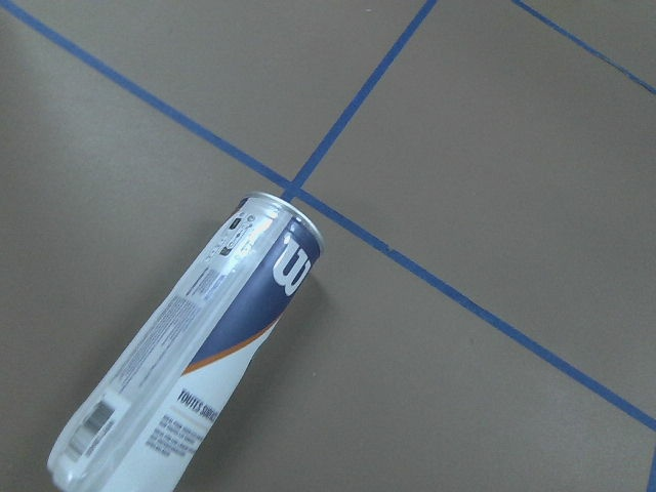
| the point at (357, 222) distance from lens (m) | 0.432 |
| range to the point at (250, 244) (m) | 0.325 |
| camera range to the point at (648, 179) (m) | 0.535 |
| the point at (525, 179) to the point at (529, 229) dist (m) | 0.056 |
| camera-to-point at (223, 415) distance (m) | 0.352 |
